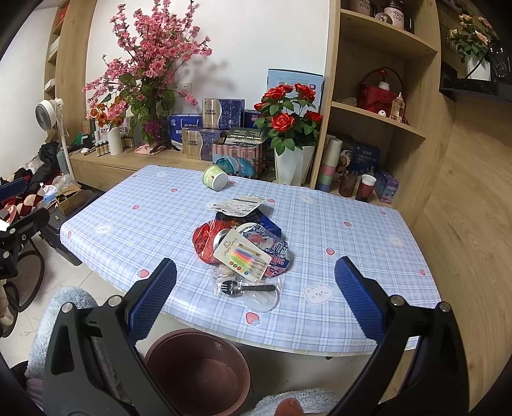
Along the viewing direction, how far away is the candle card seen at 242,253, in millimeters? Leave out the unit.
388
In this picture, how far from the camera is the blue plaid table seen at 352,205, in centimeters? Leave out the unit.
70.1
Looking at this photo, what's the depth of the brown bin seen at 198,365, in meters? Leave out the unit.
0.491
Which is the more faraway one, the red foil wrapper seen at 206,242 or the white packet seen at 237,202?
white packet
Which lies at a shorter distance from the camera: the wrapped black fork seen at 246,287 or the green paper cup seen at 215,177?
wrapped black fork
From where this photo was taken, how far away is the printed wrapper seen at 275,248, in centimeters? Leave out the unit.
42.1
